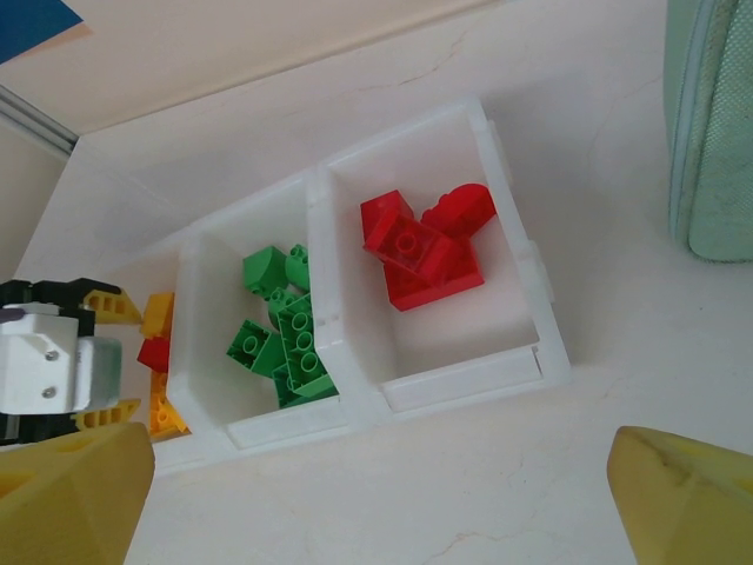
Compute the up-down displacement of the mint-green case at (710, 32) from the gripper's pointing axis in the gripper frame.
up 8 cm
What left-right shift would put the TCP in line with the mint-green case at (710, 32)?
right 9 cm
how much further does the gripper need to advance to be level with the mint-green case at (710, 32)
8 cm
